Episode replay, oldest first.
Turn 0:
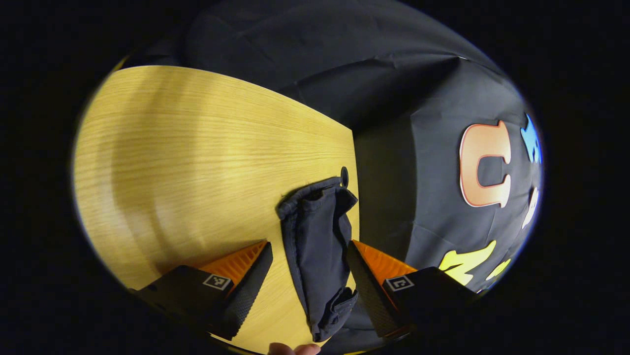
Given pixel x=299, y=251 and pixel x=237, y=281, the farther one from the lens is pixel x=299, y=251.
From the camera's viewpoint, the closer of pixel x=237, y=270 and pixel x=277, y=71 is pixel x=237, y=270.
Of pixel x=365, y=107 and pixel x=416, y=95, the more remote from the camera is pixel x=365, y=107.
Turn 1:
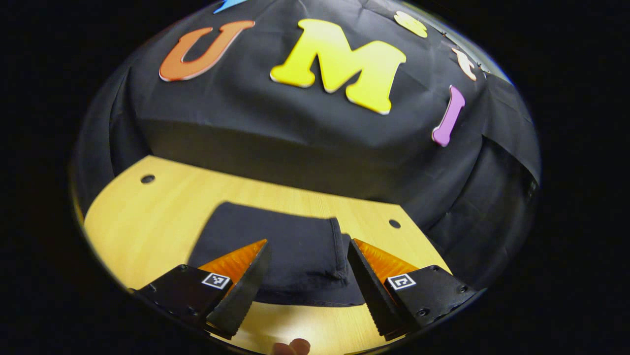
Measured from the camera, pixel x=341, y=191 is 0.522 metres away.
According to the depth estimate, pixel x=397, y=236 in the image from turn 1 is 0.432 metres from the camera.
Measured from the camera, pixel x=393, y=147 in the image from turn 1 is 0.451 metres away.
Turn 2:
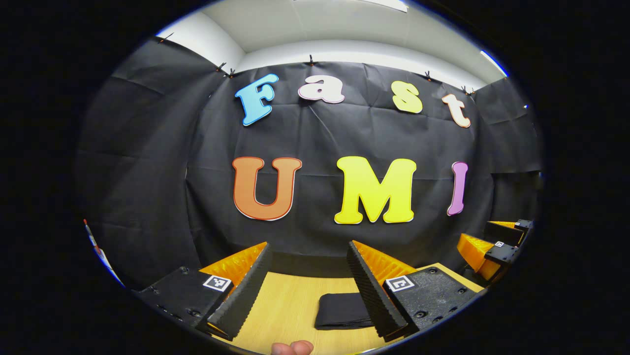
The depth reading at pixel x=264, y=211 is 0.567 metres.
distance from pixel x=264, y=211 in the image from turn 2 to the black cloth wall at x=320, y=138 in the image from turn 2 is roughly 0.380 metres
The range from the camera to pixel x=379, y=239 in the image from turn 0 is 0.436 metres.
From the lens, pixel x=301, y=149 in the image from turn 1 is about 0.414 metres away.
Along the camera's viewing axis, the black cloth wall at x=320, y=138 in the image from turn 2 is 0.577 metres out.
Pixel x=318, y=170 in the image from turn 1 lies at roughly 0.460 metres from the camera.
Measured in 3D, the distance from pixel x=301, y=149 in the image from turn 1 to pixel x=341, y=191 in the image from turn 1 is 0.214 metres.
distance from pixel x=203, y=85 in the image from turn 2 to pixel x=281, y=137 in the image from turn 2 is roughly 0.637 metres
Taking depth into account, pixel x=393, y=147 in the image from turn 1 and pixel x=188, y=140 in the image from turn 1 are 0.632 metres apart.
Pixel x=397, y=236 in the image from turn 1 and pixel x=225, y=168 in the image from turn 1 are 0.590 metres apart.
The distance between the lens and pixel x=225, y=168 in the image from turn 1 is 0.411 metres.
